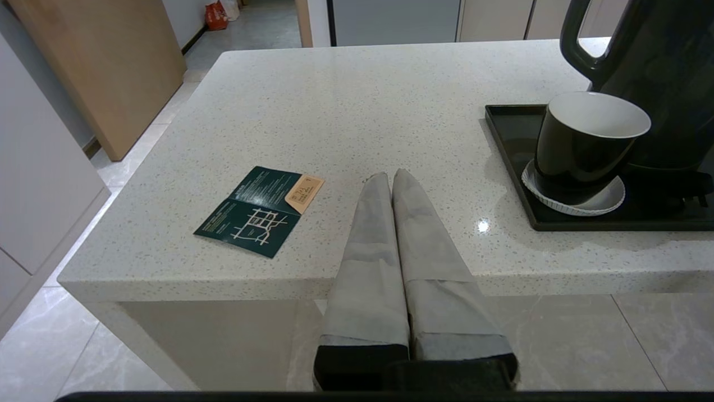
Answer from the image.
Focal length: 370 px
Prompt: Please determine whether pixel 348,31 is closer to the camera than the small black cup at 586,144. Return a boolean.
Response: false

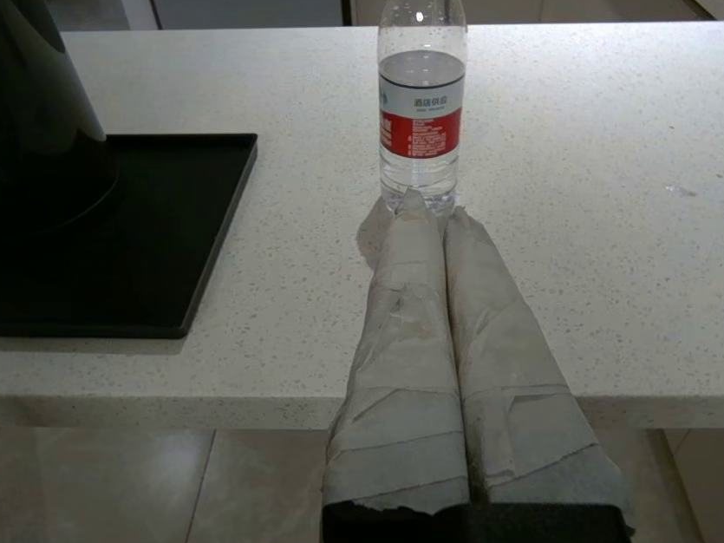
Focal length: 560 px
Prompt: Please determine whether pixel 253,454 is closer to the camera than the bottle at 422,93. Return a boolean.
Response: false

